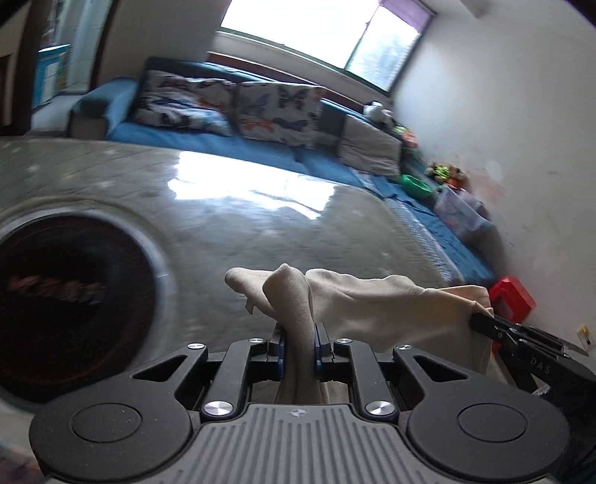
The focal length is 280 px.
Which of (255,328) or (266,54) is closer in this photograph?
(255,328)

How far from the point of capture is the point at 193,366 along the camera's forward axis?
0.080m

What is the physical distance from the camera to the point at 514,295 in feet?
4.200

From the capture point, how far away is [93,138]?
0.886 metres

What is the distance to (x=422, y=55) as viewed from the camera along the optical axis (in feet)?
7.348

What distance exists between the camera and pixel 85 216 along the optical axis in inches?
10.20

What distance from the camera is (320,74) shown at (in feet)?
7.493

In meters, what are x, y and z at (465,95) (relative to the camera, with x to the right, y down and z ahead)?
(1.516, -1.521, 1.854)

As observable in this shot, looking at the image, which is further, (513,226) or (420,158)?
(420,158)

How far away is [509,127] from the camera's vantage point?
153.1 centimetres

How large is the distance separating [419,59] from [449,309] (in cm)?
335.0

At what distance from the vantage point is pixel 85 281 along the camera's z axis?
0.682 feet

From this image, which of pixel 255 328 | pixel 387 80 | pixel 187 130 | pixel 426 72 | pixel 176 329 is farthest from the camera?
pixel 387 80

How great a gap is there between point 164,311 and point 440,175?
237.6cm

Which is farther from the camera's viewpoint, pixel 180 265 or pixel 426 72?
pixel 426 72

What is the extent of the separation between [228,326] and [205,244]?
0.375 feet

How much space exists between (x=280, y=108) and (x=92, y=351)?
187.6 centimetres

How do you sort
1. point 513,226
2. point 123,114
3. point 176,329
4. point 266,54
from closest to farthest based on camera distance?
1. point 176,329
2. point 123,114
3. point 513,226
4. point 266,54

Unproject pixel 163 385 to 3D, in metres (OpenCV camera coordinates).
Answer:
(-0.038, 0.034, 0.065)

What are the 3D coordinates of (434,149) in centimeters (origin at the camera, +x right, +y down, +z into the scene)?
(127.2, -105.9, 223.9)

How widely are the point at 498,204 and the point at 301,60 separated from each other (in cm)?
217.0

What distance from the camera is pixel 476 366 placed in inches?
8.47

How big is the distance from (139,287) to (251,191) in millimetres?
263
